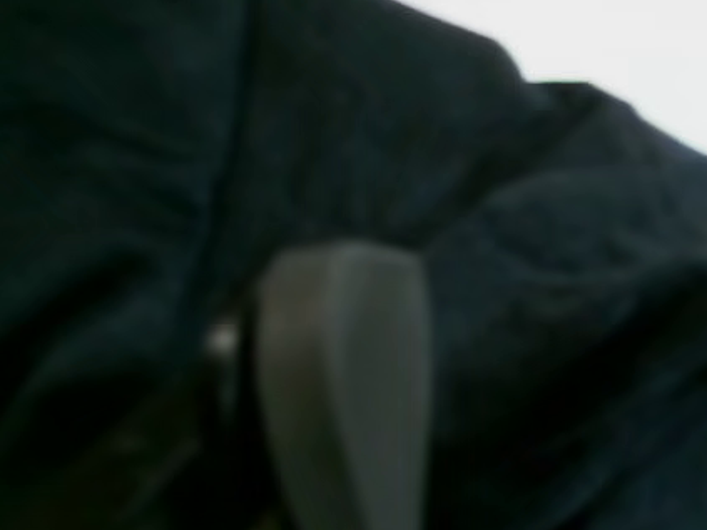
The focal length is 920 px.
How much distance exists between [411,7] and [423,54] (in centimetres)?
1.0

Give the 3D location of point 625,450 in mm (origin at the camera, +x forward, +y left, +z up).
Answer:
(143, -44, -30)

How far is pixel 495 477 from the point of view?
14.4cm

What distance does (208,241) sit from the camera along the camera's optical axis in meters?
0.171

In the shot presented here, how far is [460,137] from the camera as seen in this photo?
0.600 feet

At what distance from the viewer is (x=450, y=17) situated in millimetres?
194

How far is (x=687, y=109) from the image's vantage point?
7.20 inches

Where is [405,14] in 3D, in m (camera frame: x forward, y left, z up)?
(0.191, -0.012, 0.048)

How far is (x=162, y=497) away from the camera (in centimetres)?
7.8

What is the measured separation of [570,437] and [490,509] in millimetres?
17

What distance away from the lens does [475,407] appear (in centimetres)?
14.6

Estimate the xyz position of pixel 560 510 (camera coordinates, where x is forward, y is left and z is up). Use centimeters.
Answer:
(14.2, -3.3, -3.9)

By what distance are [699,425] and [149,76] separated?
4.34 inches

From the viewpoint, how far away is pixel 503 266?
152 millimetres

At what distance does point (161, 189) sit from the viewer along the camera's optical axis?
17.2cm
